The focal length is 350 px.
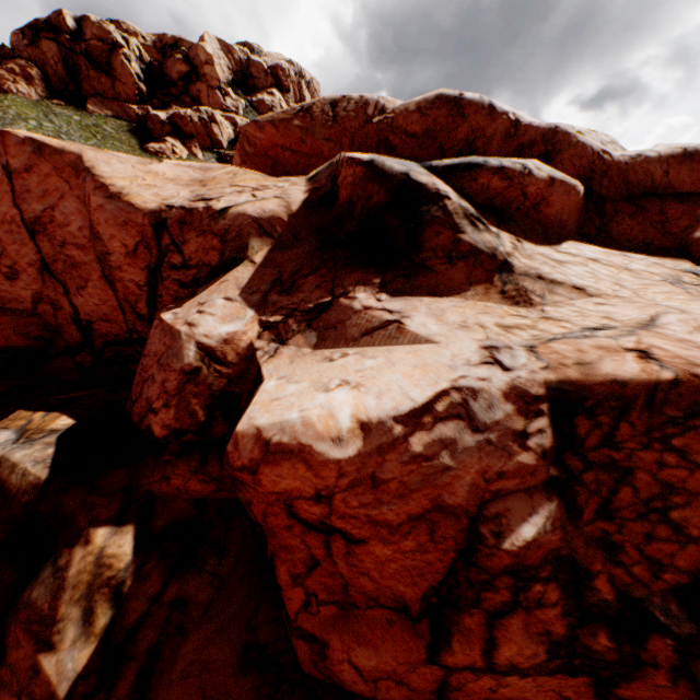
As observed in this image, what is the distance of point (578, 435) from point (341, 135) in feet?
65.3

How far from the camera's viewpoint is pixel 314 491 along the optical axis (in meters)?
6.89

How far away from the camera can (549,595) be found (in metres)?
6.19

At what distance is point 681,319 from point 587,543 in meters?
6.27

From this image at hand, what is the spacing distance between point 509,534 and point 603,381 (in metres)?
3.75

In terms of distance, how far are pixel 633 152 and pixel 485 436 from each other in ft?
64.5

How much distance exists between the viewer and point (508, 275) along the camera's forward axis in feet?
38.9

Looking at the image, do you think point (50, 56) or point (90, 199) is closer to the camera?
point (90, 199)

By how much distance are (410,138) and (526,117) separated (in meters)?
6.08

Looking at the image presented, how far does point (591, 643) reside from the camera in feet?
19.8

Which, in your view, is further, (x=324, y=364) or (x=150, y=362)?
(x=150, y=362)

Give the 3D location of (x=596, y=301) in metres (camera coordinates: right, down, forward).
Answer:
(7.54, -1.49, 10.70)

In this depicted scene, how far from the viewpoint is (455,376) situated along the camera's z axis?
8086 millimetres

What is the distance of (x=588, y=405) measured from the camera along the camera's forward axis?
23.9ft

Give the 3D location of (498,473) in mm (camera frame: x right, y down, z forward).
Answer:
(2857, 2372, 6746)

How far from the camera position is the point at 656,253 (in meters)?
15.2

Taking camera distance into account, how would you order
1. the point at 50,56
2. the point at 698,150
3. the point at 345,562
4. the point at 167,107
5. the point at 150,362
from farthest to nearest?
the point at 167,107, the point at 50,56, the point at 698,150, the point at 150,362, the point at 345,562

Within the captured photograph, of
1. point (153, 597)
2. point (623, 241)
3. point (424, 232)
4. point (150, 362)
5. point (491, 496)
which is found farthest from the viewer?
point (623, 241)

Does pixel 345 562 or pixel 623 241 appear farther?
pixel 623 241

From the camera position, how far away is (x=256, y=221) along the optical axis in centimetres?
1374

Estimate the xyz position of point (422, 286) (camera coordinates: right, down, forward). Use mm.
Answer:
(2539, -2234, 12219)

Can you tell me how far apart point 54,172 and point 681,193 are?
2962 cm

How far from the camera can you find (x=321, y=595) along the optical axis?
25.9ft
